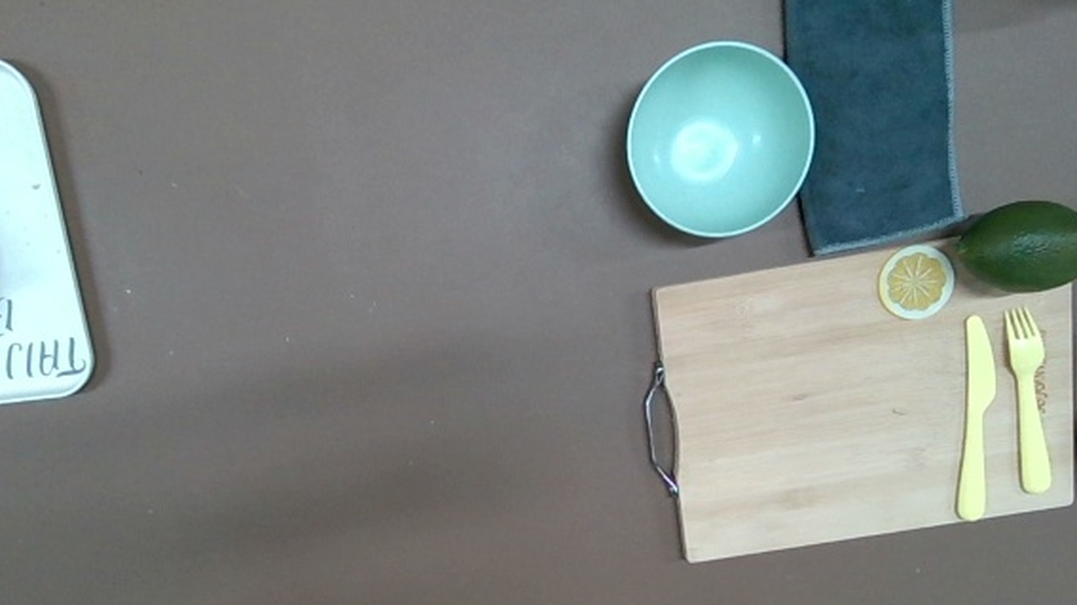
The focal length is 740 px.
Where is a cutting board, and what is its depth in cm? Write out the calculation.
Location: (818, 404)
Endpoints: (853, 256), (893, 532)
Apparent size = sqrt((893 - 853)^2 + (532 - 256)^2) = 279 px
Real size: about 23.6 cm
Depth = focal length * real size / apparent size = 740 * 23.6 / 279 = 62.6 cm
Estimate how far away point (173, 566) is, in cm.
64.1
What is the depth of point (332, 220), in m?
0.58
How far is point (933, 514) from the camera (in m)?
0.61
